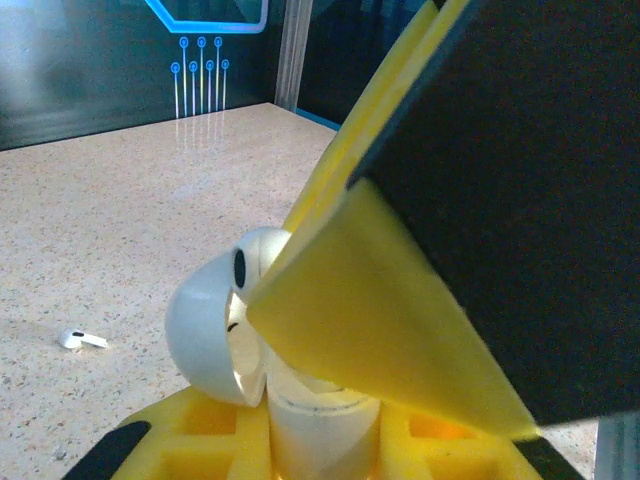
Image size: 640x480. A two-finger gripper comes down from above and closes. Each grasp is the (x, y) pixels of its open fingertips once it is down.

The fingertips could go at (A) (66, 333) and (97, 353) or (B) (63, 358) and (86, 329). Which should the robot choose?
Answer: B

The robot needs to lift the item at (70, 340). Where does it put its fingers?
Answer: [[72, 361], [91, 327]]

